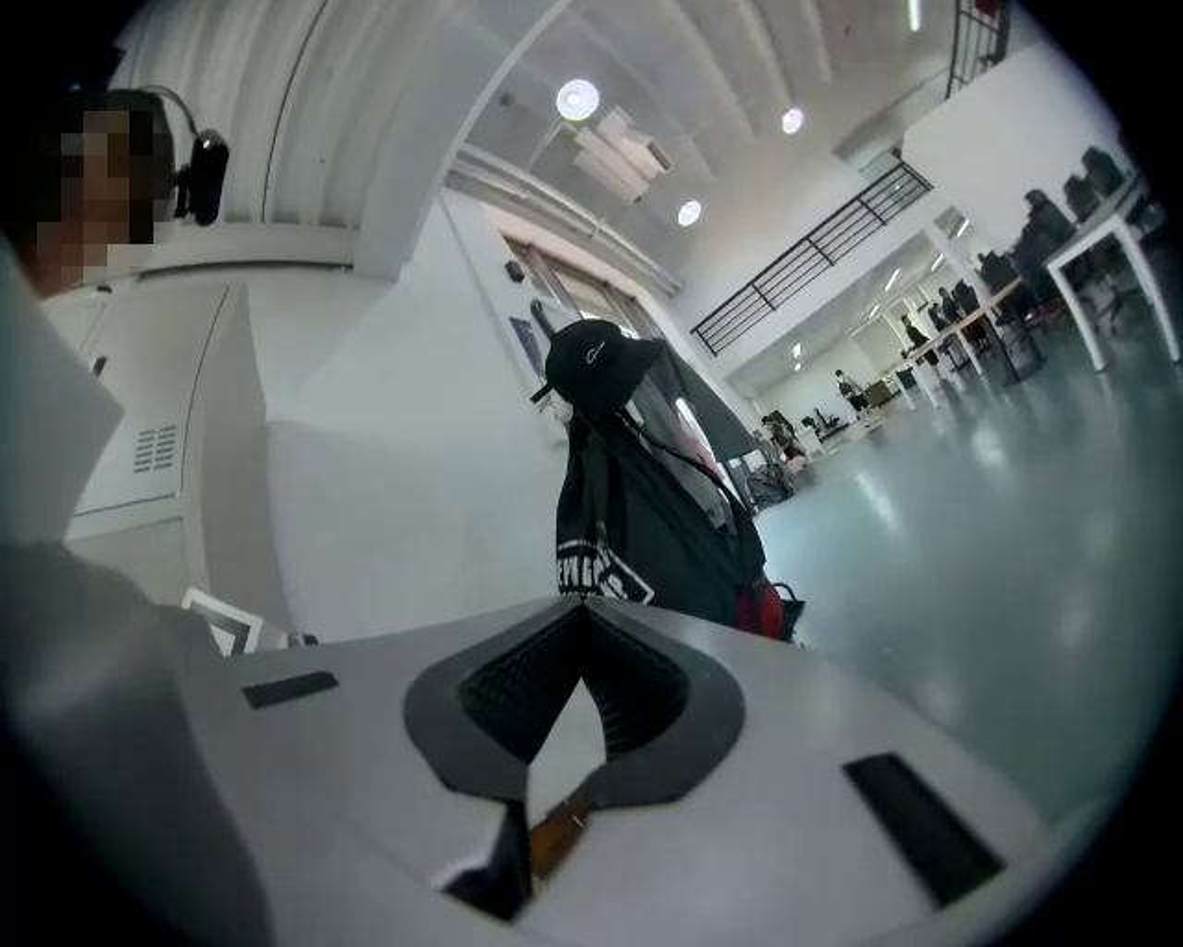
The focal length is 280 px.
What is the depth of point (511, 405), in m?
1.208
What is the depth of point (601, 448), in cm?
45.3
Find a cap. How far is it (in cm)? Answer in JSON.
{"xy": [597, 367], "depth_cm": 46.6}
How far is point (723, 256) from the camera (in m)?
4.587
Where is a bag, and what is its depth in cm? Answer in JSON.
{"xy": [634, 537], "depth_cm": 36.8}
